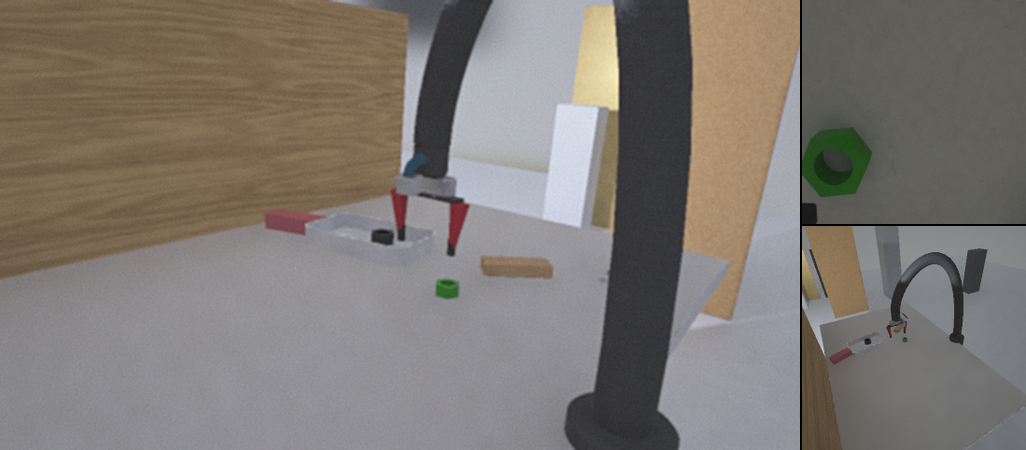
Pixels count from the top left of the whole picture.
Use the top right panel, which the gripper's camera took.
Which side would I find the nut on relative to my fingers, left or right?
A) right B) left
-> B
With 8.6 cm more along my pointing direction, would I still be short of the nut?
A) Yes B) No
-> B
